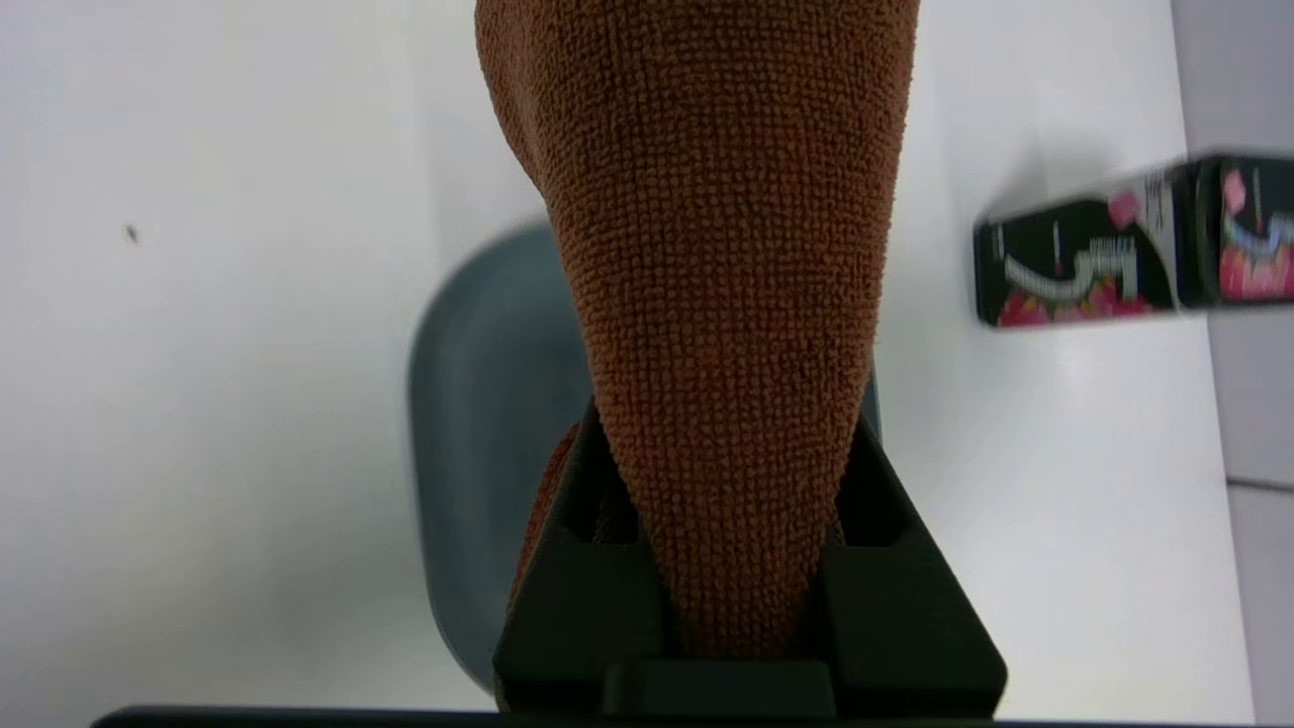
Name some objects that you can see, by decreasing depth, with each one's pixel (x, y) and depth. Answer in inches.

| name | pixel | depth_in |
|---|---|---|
| gray plate | [498, 374] | 7.6 |
| black floral box | [1212, 231] | 7.0 |

